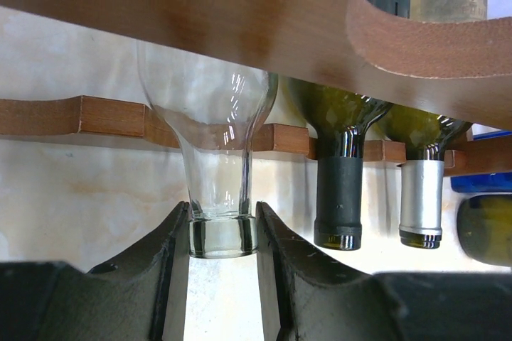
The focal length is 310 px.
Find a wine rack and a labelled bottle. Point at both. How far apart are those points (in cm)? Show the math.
Wine rack: at (82, 120), depth ≈ 12.8 cm
Labelled bottle: at (488, 222), depth ≈ 30.1 cm
Offset in the image plane ≈ 32.9 cm
Depth offset = 30.1 − 12.8 = 17.3 cm
Distance = √(offset in the image plane² + depth offset²) = √(32.9² + 17.3²) = 37.2 cm
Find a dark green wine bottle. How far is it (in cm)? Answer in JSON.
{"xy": [339, 111], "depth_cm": 19.2}
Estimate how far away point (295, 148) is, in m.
0.184
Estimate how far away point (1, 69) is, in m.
0.148
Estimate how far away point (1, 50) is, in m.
0.149
